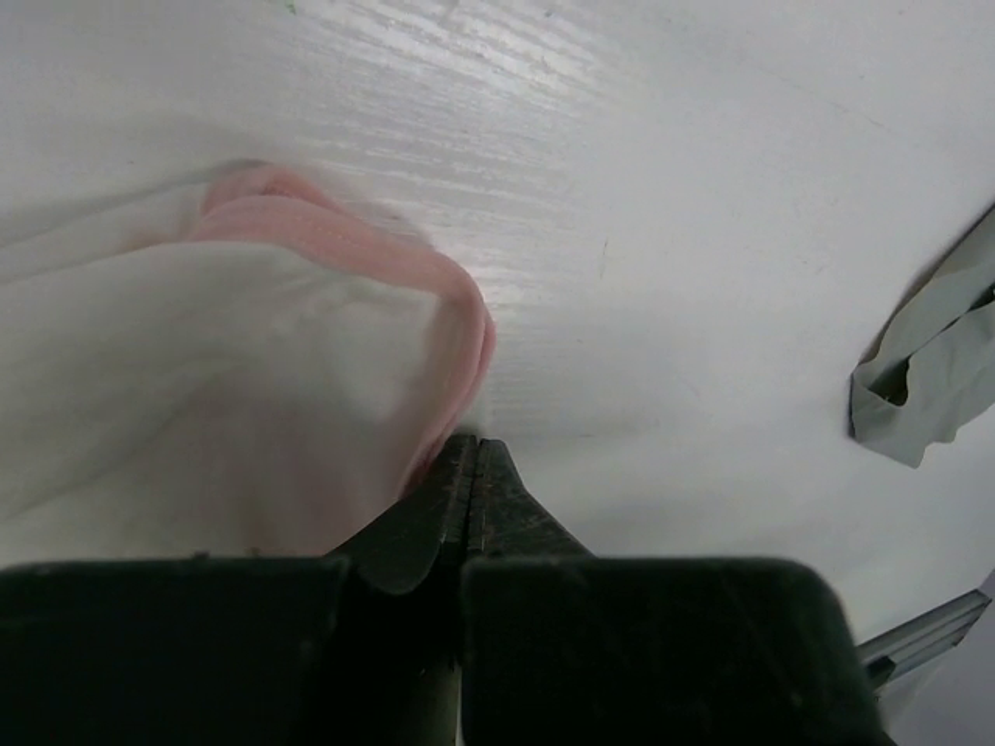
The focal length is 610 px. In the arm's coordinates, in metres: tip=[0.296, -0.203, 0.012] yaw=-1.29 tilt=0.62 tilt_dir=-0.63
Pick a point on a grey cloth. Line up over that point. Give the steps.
Grey cloth: at (927, 381)
Spot straight below the gripper: (470, 440)
Error right in the image ~ 0.217 m
Error up in the image ~ -0.044 m (measured parallel to the ground, though from here the point appears above the landing spot)
Image right, in the arm's axes = (cos(yaw), sin(yaw)) = (cos(-1.29), sin(-1.29)) = (0.277, -0.961)
Image up, in the arm's axes = (-sin(yaw), cos(yaw)) = (0.961, 0.277)
Move = error right * image right + error up * image up = 0.217 * (0.277, -0.961) + (-0.044) * (0.961, 0.277) = (0.018, -0.221) m
New position = tip + move = (0.296, -0.203) + (0.018, -0.221) = (0.314, -0.424) m
Distance to move = sqrt(0.018**2 + (-0.221)**2) = 0.222 m
Lined up to begin with (within 0.02 m)? 0.222 >= 0.02, so no
